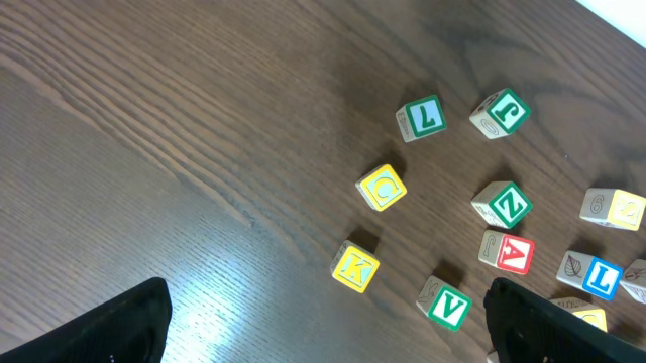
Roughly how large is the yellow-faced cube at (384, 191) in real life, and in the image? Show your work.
Real span ≈ 3.2 cm
Edges: (370, 171), (392, 203)
Apparent span = √((392 - 370)² + (203 - 171)²) = 39 px
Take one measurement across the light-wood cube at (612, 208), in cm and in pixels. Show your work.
Real span ≈ 3.2 cm
Edges: (608, 226), (618, 190)
Apparent span = √((618 - 608)² + (226 - 190)²) = 37 px
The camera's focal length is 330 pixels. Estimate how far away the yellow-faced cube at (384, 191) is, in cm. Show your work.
Depth = focal length × real span / apparent span = 330 × 3.2 / 39 = 27.1 cm
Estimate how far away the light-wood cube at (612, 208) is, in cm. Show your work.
Depth = focal length × real span / apparent span = 330 × 3.2 / 37 = 28.5 cm
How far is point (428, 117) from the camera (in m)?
0.273
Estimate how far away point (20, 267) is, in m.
0.284
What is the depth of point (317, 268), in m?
0.297
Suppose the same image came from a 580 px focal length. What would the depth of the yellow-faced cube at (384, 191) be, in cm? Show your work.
Depth = focal length × real span / apparent span = 580 × 3.2 / 39 = 47.6 cm
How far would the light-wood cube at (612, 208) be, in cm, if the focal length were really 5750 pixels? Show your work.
Depth = focal length × real span / apparent span = 5750 × 3.2 / 37 = 497.3 cm
